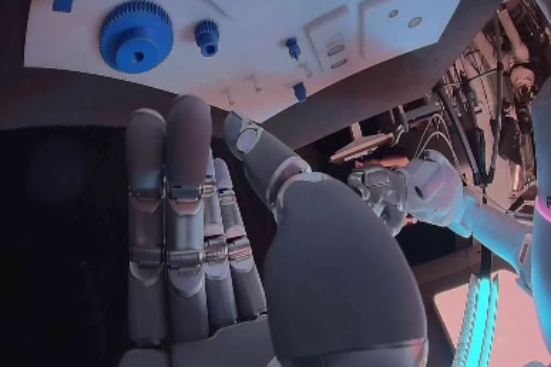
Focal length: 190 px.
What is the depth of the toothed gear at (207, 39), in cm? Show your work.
Real size ≈ 2.6 cm
Endpoints: (207, 20), (207, 56)
Size in pixels = 56 - 20 = 36 px
Depth = focal length · real size / size in pixels = 190 · 2.6 / 36 = 13.7 cm
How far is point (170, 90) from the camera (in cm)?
19.4
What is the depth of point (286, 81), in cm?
27.4
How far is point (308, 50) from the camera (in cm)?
21.4
